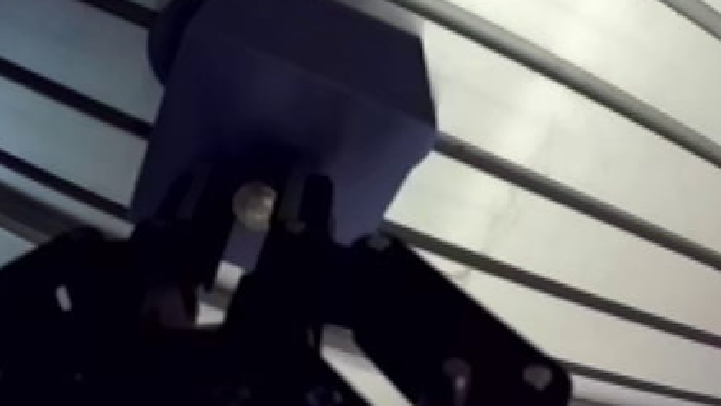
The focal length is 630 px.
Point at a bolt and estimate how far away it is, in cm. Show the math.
Position in the image: (255, 196)
Opposite edges: (247, 227), (259, 181)
Size in pixels = √((259 − 247)² + (227 − 181)²) = 48 px
Actual size ≈ 1.3 cm
Distance = focal length × actual size / size in pixels = 630 × 1.3 / 48 = 17.1 cm
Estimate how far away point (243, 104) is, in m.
0.17
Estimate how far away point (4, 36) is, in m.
0.24
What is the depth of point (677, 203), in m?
0.27
